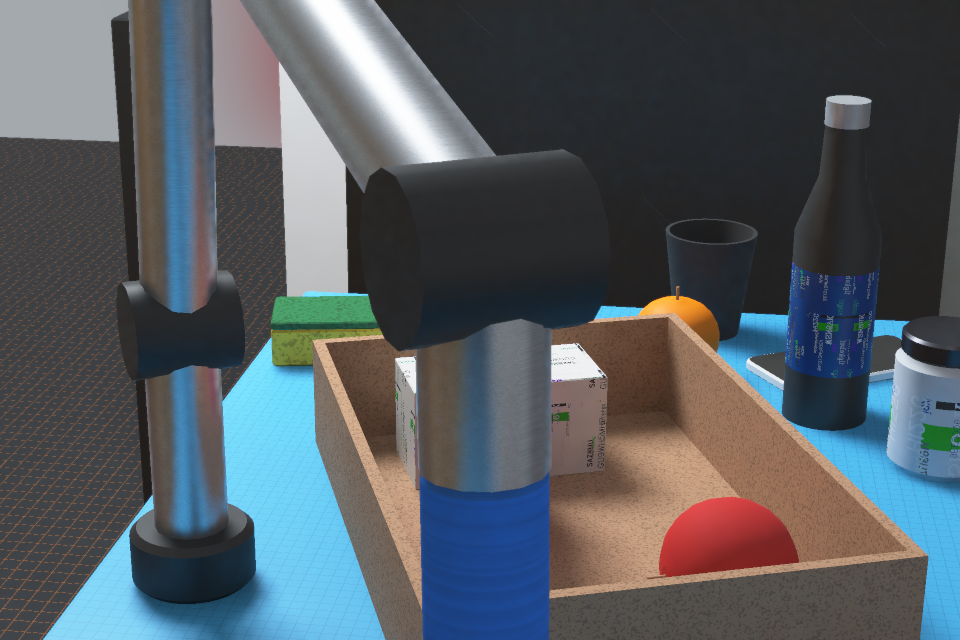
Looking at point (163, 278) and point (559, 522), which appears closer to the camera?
point (163, 278)

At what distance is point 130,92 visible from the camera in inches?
111.06

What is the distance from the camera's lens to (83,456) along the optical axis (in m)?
3.362

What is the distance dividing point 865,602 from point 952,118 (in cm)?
82.5

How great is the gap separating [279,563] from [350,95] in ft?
1.637

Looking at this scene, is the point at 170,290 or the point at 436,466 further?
the point at 170,290

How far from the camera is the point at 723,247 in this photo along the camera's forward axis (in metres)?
1.311

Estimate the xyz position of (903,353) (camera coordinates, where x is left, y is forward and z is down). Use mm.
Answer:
(-280, 1099, 22)

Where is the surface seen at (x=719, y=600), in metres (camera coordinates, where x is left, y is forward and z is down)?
(-0.118, 0.819, 0.138)

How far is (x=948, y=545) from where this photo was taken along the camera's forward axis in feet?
3.322

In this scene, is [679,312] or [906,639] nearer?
[906,639]

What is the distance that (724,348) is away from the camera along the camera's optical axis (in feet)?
4.376

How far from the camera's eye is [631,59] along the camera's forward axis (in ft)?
5.175

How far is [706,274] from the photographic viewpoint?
1322 millimetres

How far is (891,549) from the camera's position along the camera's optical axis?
86.2 cm

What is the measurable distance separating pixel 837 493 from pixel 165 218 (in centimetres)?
39.6

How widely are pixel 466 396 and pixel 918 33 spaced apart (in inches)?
45.45
